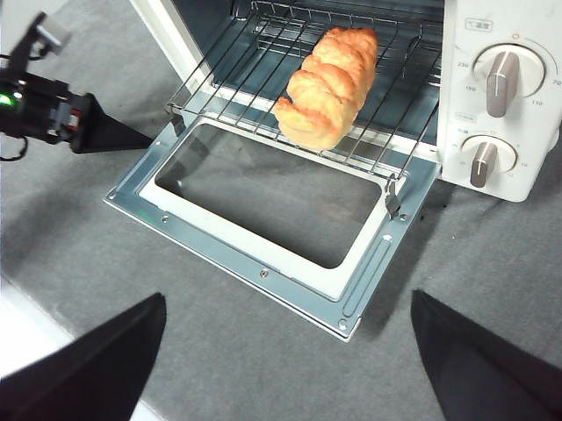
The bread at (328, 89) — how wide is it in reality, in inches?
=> That'd be about 2.3 inches.
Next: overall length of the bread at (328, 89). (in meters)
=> It's about 0.107 meters long.
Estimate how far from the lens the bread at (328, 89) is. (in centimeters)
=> It's about 29.5 centimeters away.
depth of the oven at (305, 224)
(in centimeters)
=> That's 38.7 centimeters.
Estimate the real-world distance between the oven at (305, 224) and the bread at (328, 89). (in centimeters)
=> roughly 14.0 centimeters
